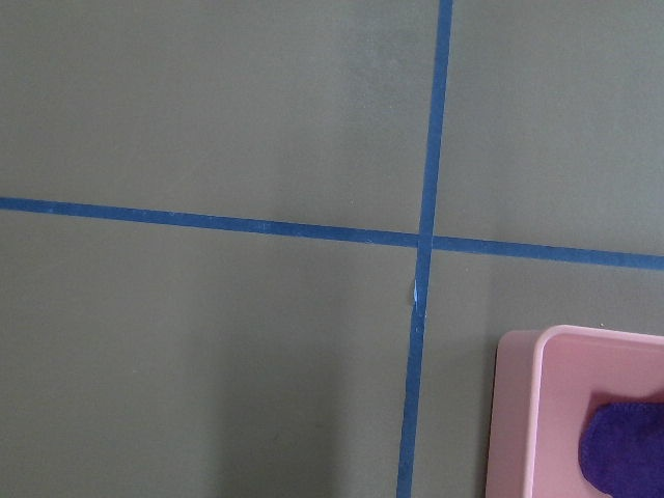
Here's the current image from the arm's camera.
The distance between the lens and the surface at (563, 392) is 33.2 cm.
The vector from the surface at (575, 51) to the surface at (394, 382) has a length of 27.9 cm.
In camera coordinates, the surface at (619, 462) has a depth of 31.3 cm.
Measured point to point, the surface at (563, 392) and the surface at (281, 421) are 19.9 cm apart.
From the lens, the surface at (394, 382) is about 34.3 cm away.
